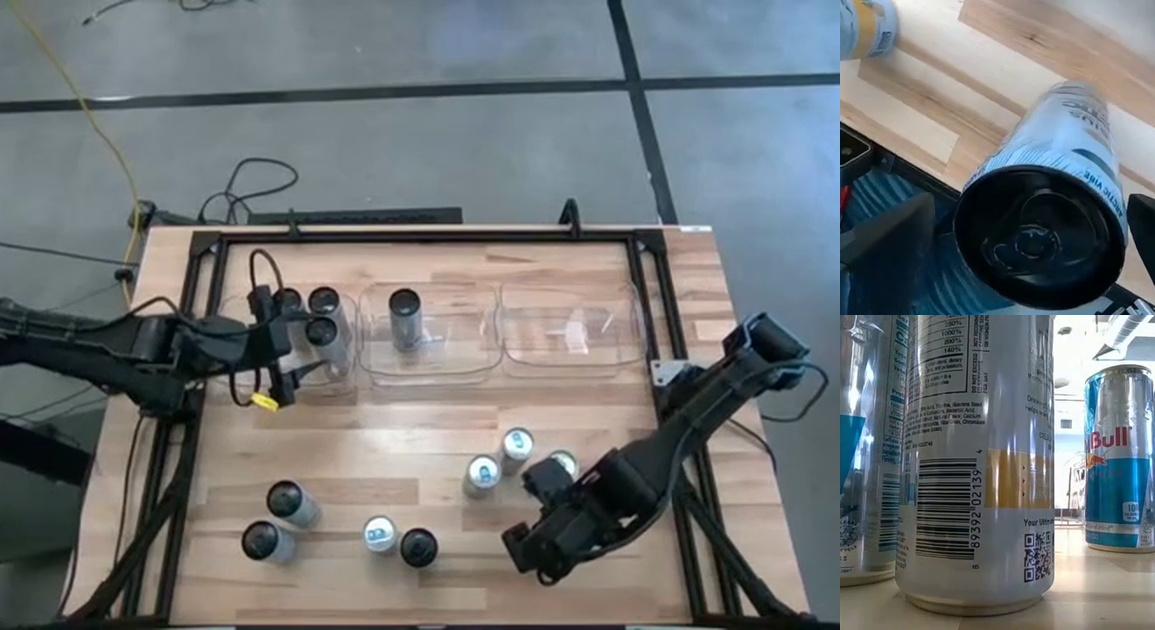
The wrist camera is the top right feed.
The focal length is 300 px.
> Determine the left-right offset of the black-topped can at pixel (1040, 221) from the fingertips. [metres]
right by 0.001
> How far does the camera sit from the black-topped can at pixel (1040, 221), in metres? Just the number.
0.092
